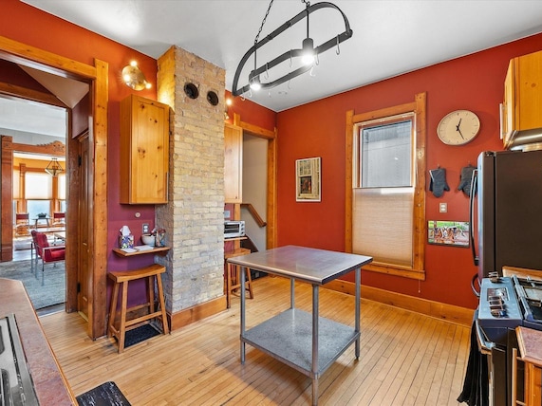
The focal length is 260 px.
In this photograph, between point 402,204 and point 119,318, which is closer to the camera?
point 119,318

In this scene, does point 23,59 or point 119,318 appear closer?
point 23,59

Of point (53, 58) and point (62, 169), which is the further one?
point (62, 169)

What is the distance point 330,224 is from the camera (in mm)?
4194

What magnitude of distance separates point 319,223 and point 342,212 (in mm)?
455

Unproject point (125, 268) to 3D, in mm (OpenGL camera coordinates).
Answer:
(-1606, -730, -2898)

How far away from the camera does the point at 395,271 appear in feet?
11.4

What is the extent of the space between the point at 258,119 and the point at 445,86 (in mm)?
2750

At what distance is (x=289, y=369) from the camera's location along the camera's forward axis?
2237 mm

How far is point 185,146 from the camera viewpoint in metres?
3.01

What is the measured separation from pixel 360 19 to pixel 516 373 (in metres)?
2.76

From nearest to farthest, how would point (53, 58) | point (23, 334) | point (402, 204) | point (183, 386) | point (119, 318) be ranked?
point (23, 334), point (183, 386), point (53, 58), point (119, 318), point (402, 204)

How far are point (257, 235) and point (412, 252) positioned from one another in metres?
2.81

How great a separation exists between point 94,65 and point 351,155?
10.9 ft

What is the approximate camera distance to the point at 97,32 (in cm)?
264

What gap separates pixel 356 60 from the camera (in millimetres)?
3118

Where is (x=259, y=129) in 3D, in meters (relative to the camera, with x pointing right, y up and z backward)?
(-0.20, 1.30, -4.58)

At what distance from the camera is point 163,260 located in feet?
9.99

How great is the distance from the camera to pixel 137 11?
234 centimetres

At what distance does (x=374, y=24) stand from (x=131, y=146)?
8.79 ft

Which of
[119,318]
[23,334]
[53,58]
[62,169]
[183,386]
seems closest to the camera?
[23,334]

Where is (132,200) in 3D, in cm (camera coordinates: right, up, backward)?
(-143, 3, -270)

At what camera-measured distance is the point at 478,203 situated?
191cm
